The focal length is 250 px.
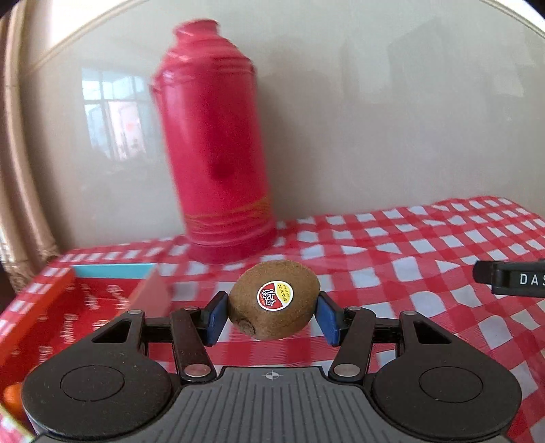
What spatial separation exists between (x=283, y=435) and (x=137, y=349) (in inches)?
2.07

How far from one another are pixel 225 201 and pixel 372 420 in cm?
31.1

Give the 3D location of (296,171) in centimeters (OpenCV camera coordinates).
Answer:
(4.5, -11.7, 45.8)

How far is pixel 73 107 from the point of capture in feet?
1.306

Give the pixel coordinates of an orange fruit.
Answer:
(14,402)

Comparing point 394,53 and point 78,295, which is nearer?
point 78,295

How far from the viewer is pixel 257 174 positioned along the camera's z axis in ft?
1.143

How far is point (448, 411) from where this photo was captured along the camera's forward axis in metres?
0.036

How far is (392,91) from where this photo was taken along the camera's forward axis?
0.383 m

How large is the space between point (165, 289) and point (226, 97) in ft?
0.794

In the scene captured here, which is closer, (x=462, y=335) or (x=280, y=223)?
(x=462, y=335)

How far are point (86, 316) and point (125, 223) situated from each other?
292 millimetres

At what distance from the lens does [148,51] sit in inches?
14.17

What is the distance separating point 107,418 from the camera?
0.036 metres

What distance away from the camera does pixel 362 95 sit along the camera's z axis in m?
0.393

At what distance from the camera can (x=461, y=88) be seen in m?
0.358

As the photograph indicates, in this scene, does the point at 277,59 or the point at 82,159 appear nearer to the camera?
the point at 277,59

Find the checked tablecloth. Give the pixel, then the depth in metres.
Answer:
(409,273), 0.273 metres

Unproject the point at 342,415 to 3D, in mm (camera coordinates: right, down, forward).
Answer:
(16, 40, 44)
